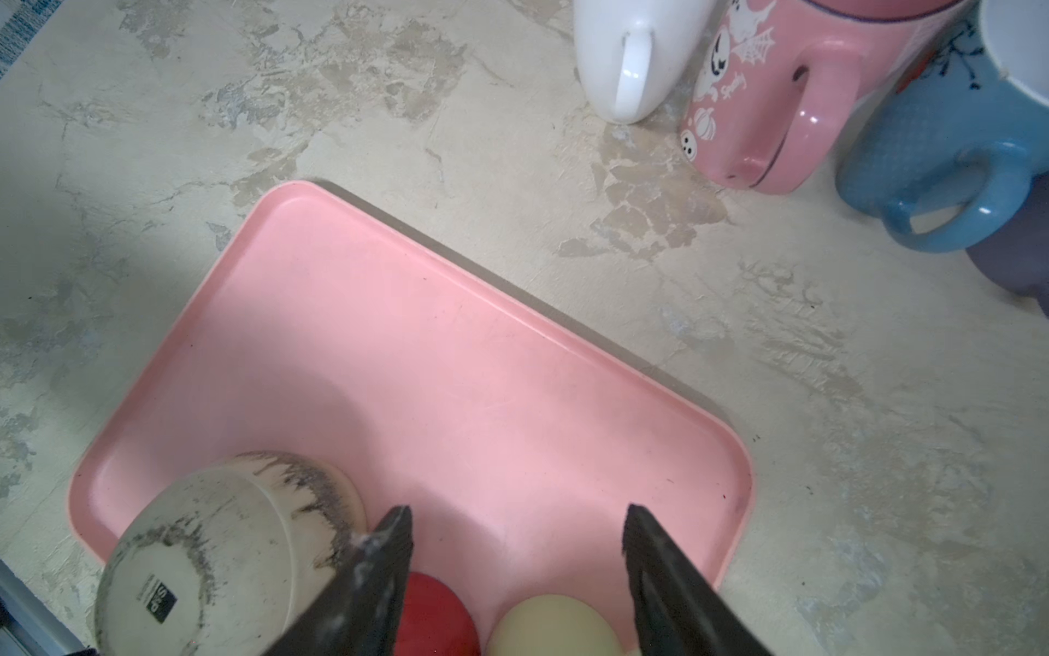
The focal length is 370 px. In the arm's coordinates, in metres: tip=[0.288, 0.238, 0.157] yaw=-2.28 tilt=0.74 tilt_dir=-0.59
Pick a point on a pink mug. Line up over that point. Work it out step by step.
Pink mug: at (795, 58)
Going straight down, the gripper lands at: (540, 473)
Gap right in the image ≈ 0.119 m
Gap up in the image ≈ 0.168 m
Image right, in the arm's axes = (cos(yaw), sin(yaw)) = (cos(-2.28), sin(-2.28)) = (-0.651, -0.759)
Image up, in the arm's axes = (-sin(yaw), cos(yaw)) = (0.759, -0.651)
Move = gap right · image right + gap up · image up = 0.119 · (-0.651, -0.759) + 0.168 · (0.759, -0.651) = (0.050, -0.200) m
New position = tip + move = (0.288, 0.238) + (0.050, -0.200) = (0.338, 0.038) m
Distance to move = √(0.050² + (-0.200)²) = 0.206 m
Lined up before moving (within 0.02 m)? 0.206 ≥ 0.02, so no
